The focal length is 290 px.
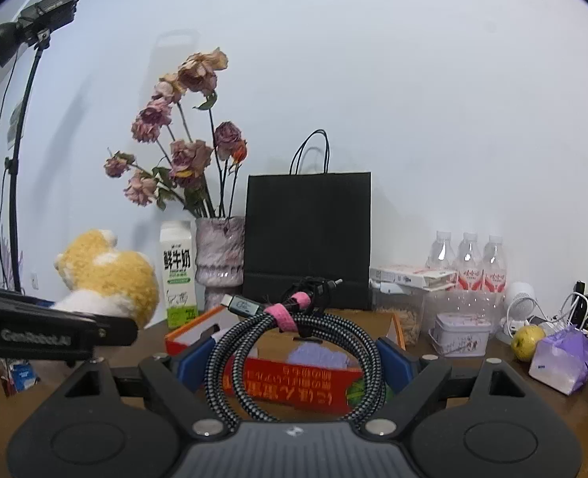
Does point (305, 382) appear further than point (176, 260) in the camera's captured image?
No

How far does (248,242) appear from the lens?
597 mm

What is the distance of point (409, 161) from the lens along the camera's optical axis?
602 mm

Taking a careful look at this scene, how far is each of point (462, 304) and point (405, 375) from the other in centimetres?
54.0

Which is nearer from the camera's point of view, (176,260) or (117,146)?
(176,260)

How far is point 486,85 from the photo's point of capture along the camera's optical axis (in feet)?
1.72

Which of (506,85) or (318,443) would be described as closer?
(318,443)

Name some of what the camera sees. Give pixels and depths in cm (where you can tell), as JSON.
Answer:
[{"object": "coiled braided cable", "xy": [295, 342]}, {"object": "open red box", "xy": [295, 381], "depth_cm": 32.6}]

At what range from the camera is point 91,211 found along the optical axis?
90.1 cm

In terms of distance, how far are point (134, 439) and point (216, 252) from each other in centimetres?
57.6

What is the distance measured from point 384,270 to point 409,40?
22.68 inches

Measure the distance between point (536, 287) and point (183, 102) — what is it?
105.0 centimetres

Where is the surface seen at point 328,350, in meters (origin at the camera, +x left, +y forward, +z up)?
(-0.058, 0.474, -0.188)

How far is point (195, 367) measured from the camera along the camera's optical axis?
0.11 metres

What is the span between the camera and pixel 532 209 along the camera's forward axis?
0.52 m

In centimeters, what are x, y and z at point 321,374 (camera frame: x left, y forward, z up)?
(-3.2, 31.6, -15.7)

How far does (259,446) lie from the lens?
0.05 meters

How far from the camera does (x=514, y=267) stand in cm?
53.6
